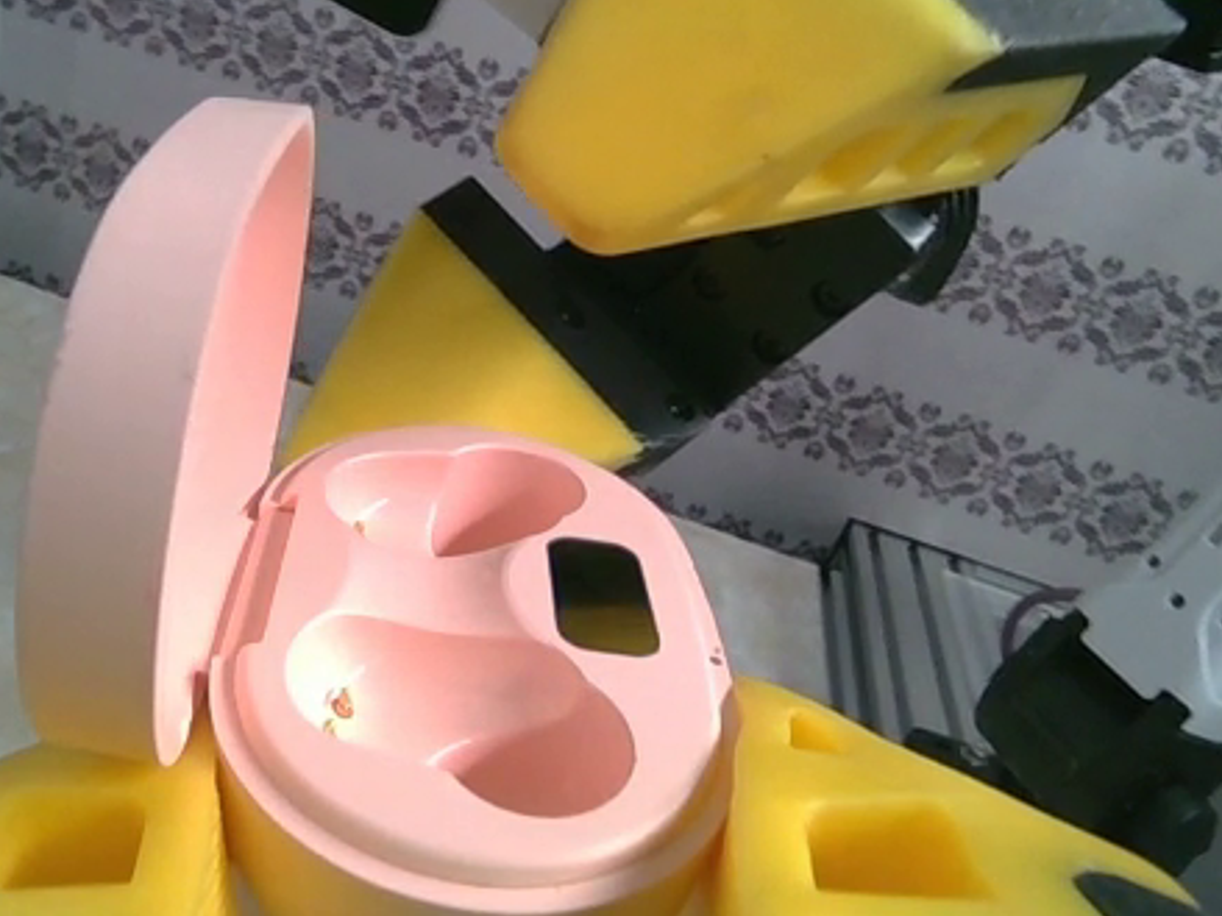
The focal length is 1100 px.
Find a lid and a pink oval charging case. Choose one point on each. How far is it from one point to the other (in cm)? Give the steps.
Lid: at (168, 382), depth ≈ 6.3 cm
Pink oval charging case: at (471, 800), depth ≈ 6.9 cm
Gap across the image ≈ 3.2 cm
Depth gap = 6.9 - 6.3 = 0.6 cm
Straight-line distance = √(gap across the image² + depth gap²) = √(3.2² + 0.6²) = 3.3 cm
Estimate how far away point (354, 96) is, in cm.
75.7
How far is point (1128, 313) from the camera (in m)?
0.69
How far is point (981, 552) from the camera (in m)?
0.77
